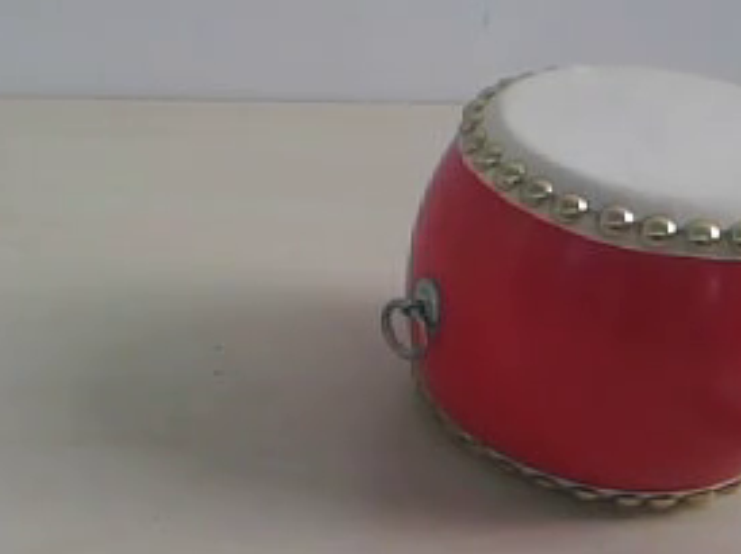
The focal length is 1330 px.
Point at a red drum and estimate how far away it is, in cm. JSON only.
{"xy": [628, 314], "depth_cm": 37.7}
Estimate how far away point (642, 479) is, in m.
0.41
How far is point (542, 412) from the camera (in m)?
0.41
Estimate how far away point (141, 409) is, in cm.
45.6
